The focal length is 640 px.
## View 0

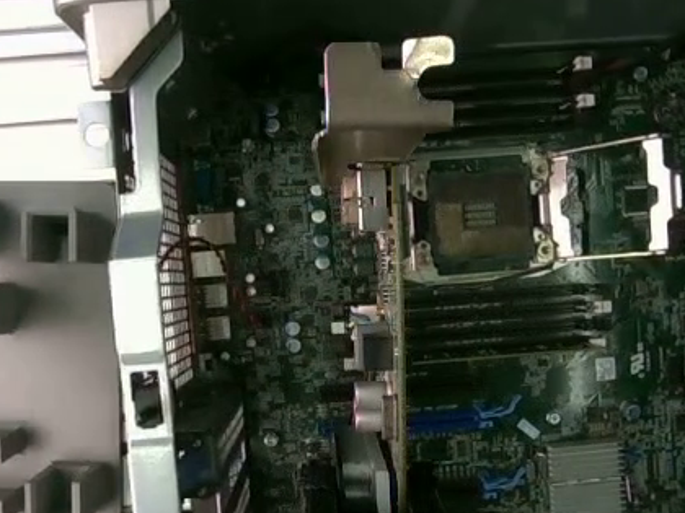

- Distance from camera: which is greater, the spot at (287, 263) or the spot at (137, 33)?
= spot at (287, 263)
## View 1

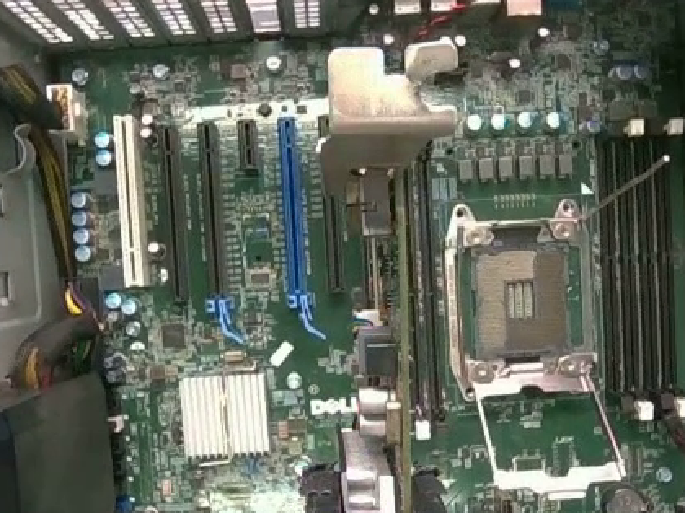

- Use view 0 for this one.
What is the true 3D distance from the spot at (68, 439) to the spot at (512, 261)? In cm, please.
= 28.4
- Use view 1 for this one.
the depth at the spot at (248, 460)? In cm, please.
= 33.0
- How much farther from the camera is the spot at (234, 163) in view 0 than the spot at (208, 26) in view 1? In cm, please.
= 5.2
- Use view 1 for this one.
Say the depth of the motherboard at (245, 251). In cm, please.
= 33.4
